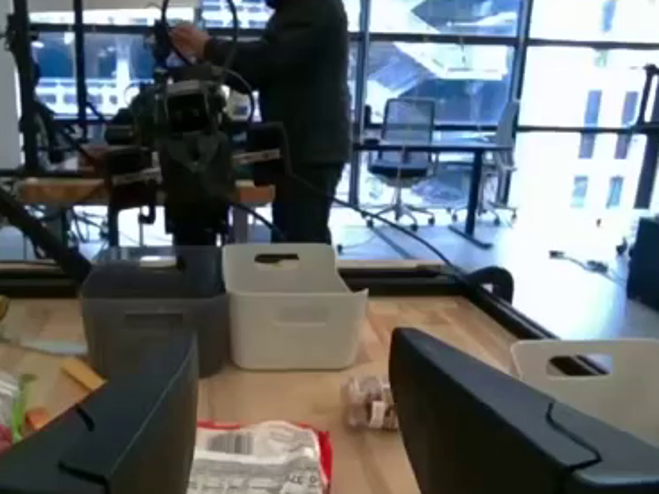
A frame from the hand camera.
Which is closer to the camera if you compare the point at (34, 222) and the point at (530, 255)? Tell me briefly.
The point at (34, 222), I think.

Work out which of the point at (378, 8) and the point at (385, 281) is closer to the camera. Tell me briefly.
It's the point at (385, 281).

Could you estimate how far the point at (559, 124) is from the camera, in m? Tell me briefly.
Close to 4.34 m.

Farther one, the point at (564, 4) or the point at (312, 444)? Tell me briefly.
The point at (564, 4) is more distant.

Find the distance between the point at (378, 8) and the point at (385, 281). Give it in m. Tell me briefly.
approx 3.81 m

